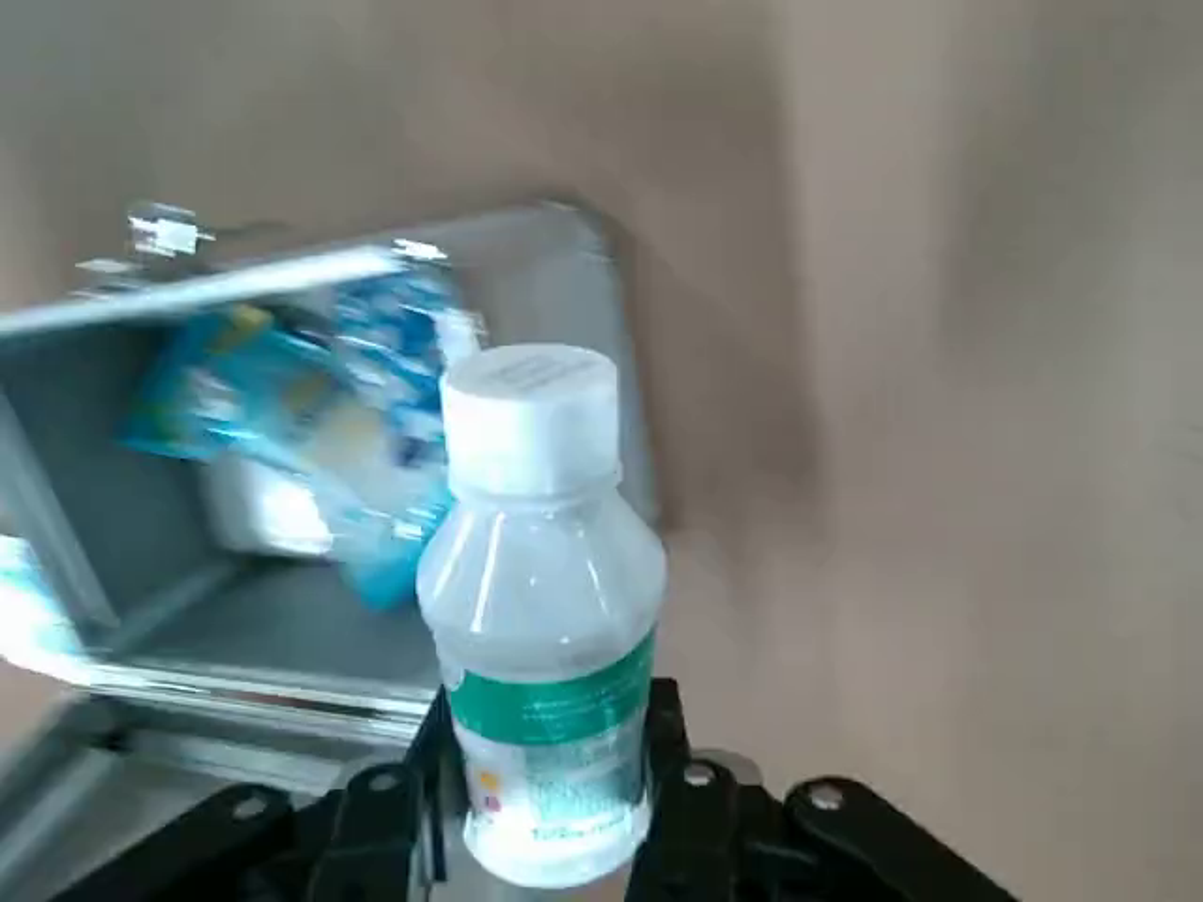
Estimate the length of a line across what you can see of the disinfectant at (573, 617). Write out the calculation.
Real size ≈ 4.0 cm
Endpoints: (420, 607), (656, 623)
Size in pixels = √((656 - 420)² + (623 - 607)²) = 237 px
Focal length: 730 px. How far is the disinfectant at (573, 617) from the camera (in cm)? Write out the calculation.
Distance = focal length × real size / size in pixels = 730 × 4.0 / 237 = 12.3 cm
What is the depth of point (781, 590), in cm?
32.9
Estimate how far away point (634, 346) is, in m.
0.302
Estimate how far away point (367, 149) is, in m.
0.313
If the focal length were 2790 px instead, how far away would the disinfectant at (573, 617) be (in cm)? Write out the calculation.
Distance = focal length × real size / size in pixels = 2790 × 4.0 / 237 = 47.1 cm
